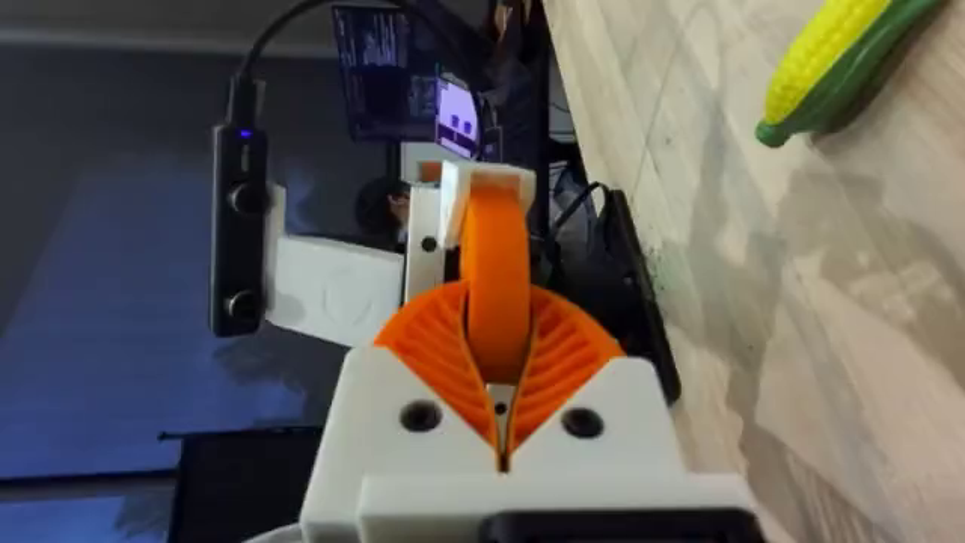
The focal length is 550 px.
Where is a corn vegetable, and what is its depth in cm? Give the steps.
Pixel: (837, 68)
Opposite edges: (797, 34), (876, 90)
Apparent span = √((876 - 797)² + (90 - 34)²) = 97 px
True span ≈ 4.1 cm
Depth = focal length × true span / apparent span = 550 × 4.1 / 97 = 23.2 cm
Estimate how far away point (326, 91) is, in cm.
247.3
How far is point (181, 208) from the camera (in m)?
2.177
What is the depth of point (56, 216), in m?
2.082
